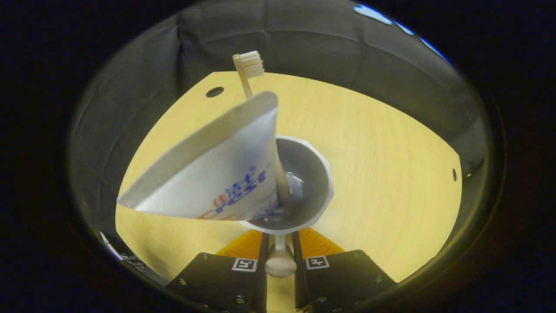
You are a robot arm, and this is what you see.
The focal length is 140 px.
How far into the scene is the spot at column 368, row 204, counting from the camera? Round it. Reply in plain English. Its depth is about 0.18 metres.
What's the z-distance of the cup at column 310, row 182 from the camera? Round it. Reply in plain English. It's 0.13 metres away.
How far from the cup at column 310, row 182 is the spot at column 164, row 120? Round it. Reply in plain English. Approximately 0.40 metres.
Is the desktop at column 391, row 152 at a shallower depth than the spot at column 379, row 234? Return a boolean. false
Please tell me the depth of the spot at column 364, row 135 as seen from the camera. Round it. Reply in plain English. About 0.24 metres from the camera.
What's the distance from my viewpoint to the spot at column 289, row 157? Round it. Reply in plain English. That's 0.13 metres.
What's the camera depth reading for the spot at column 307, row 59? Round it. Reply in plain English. Depth: 0.32 metres.
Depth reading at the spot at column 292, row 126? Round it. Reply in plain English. Approximately 0.24 metres.
